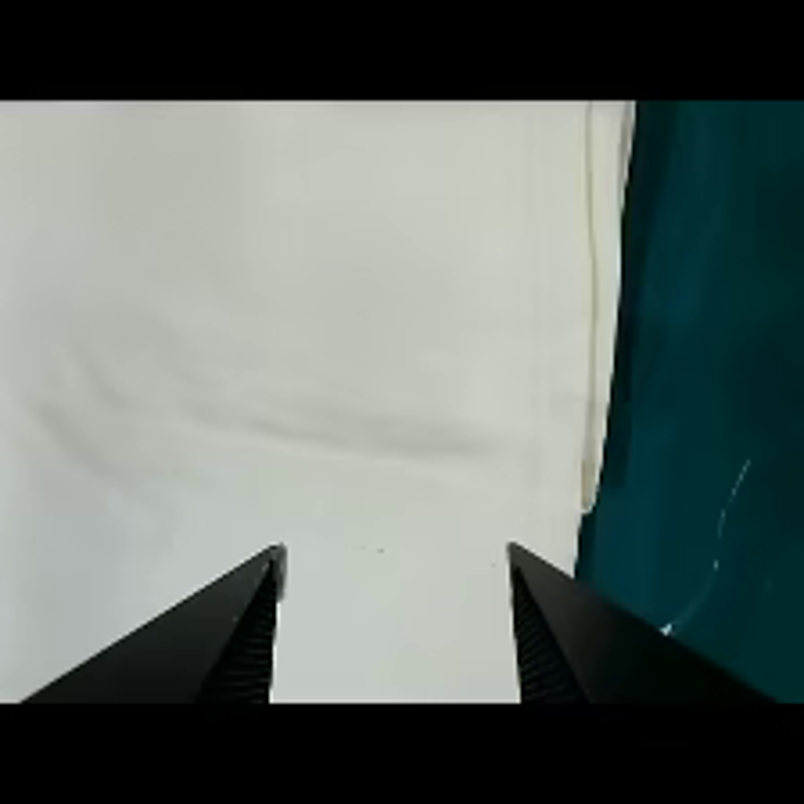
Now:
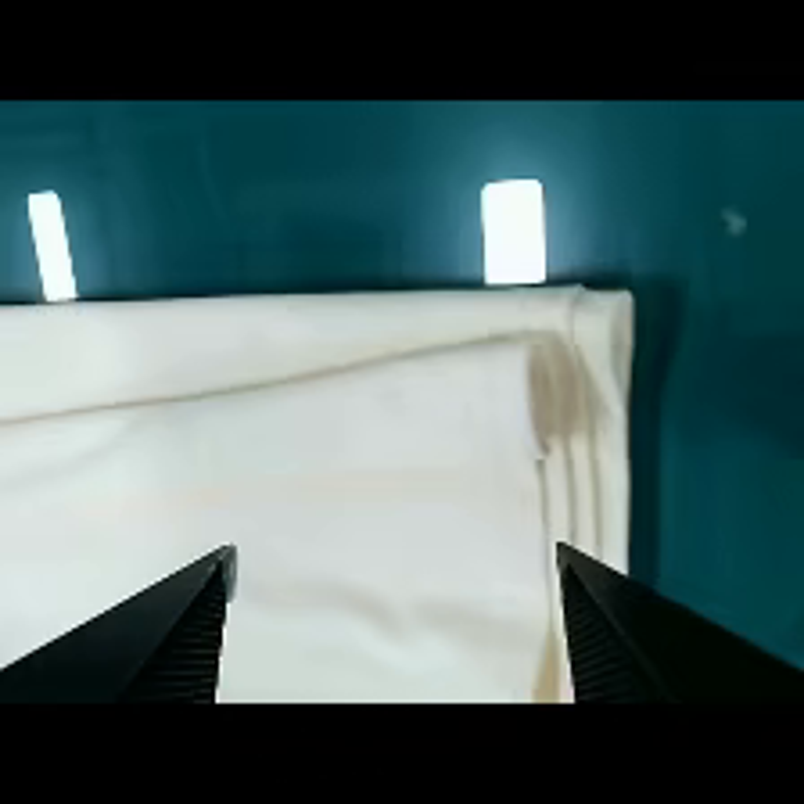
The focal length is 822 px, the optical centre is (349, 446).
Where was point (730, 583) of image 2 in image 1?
[723, 392]
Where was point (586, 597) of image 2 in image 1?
on the gripper
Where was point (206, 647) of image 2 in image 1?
on the gripper
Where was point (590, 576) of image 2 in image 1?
on the gripper
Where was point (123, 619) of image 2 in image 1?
on the gripper
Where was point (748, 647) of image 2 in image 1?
on the gripper
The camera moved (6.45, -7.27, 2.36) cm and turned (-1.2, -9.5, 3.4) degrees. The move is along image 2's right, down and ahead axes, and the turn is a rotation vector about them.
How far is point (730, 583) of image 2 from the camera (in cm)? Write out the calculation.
Same point in image 1: (723, 392)
Lens distortion: small
Without the rotation = (723, 392) rotated by (1.2, 9.5, -3.4) degrees = (899, 340)
Shift in y = 340 - 583 = -243 px
Pixels from centre = 340 - 446 = -106 px
Depth = (focal length * move down - pixels from centre * move ahead) / shift = (822 * (-7.27) - (-106) * 2.36) / (-243) = (-5975.94 - (-250.16)) / (-243) = -5725.78 / (-243) = 23.6 cm
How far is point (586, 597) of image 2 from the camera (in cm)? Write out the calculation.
Same point in image 1: it moves with the camera, so can't triangulate
Depth by eye: about 15.3 cm
